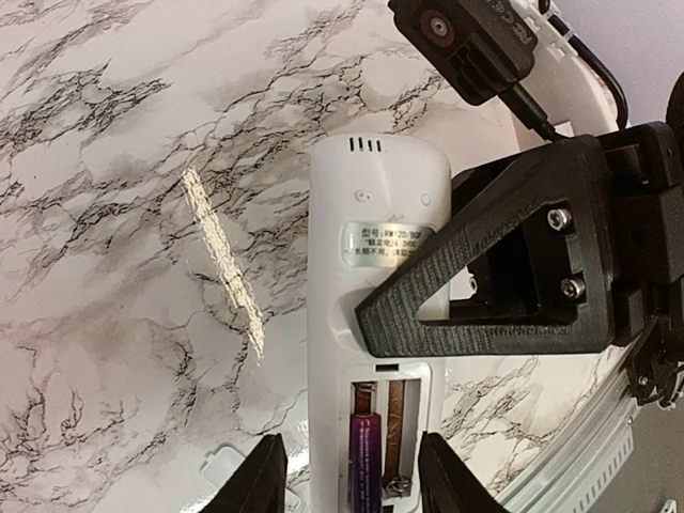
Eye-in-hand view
The distance between the lens and the remote control @ (363, 278) is 9.7 cm.
The camera is separated from the surface at (431, 134) by 26.2 cm.
From the lens, the surface at (43, 329) is about 15.9 cm away.
The surface at (239, 310) has a depth from the camera of 19.9 cm.
